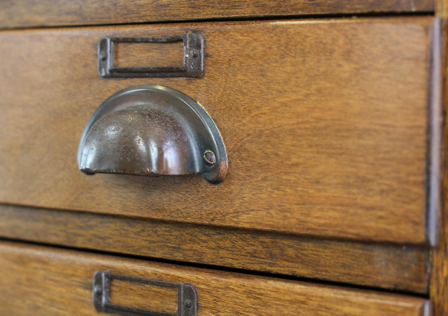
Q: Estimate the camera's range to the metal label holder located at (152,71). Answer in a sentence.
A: The camera sees the metal label holder located at (152,71) at a depth of 363 millimeters.
